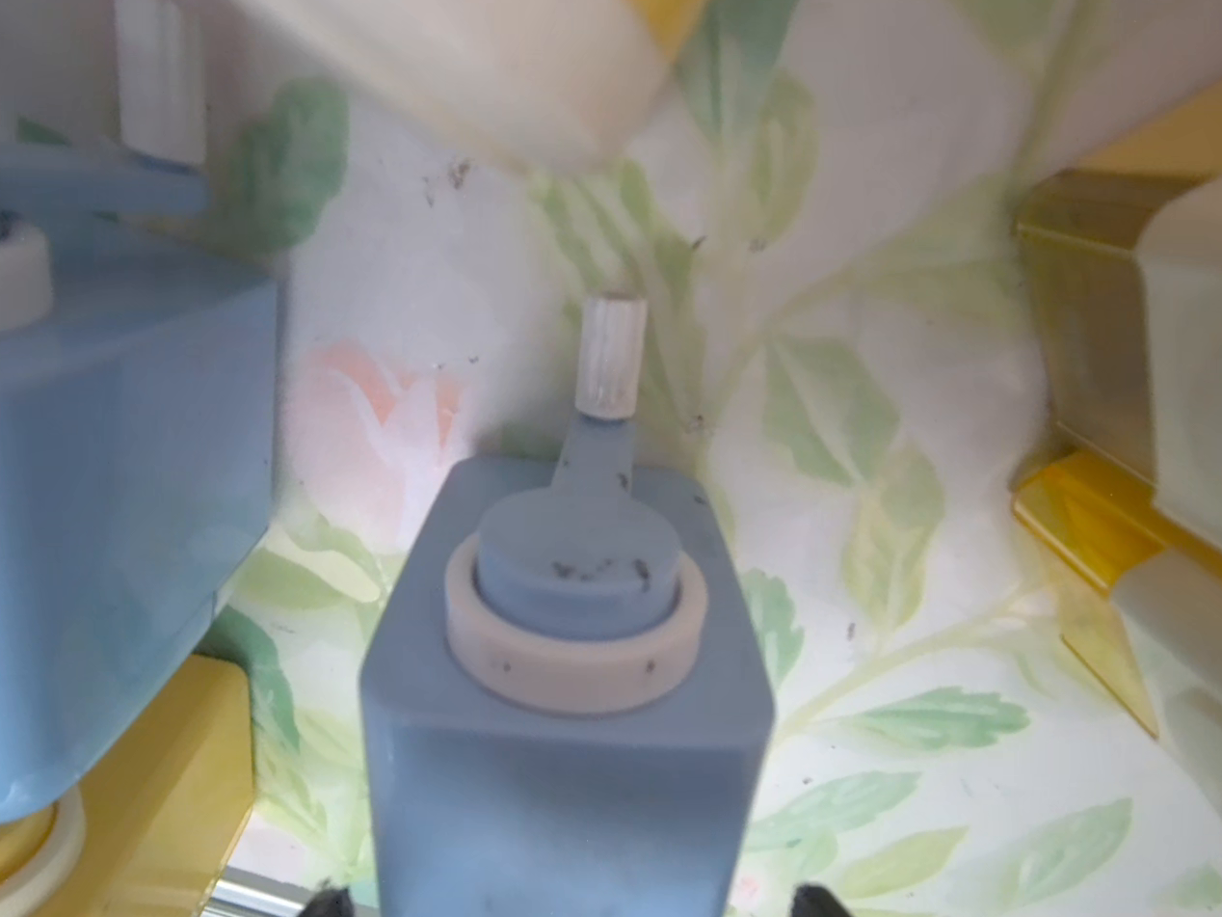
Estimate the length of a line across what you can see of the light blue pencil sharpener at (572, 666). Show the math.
Actual span ≈ 5.3 cm
Opposite edges: (360, 685), (757, 650)
Apparent span = √((757 − 360)² + (685 − 650)²) = 399 px
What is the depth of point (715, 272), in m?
0.121
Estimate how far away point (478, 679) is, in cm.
8.2
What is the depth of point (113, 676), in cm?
9.7
